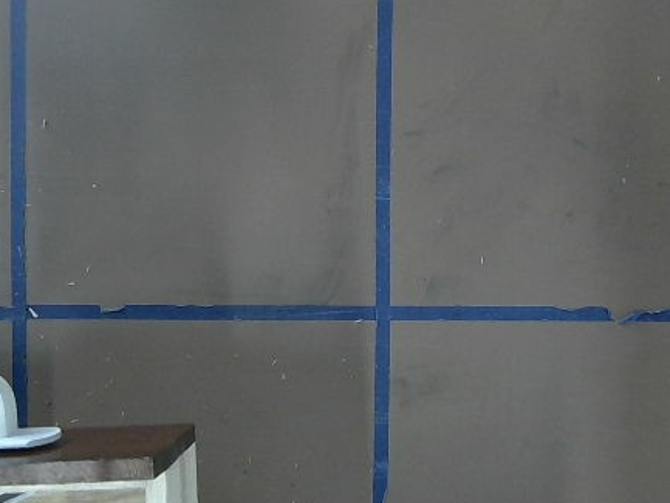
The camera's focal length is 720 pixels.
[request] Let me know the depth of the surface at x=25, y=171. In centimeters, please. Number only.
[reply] 48.3
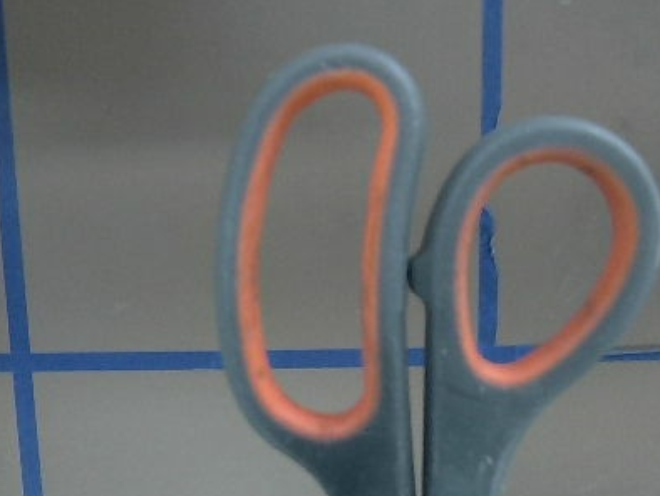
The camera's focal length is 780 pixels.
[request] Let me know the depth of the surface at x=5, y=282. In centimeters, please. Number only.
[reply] 39.6
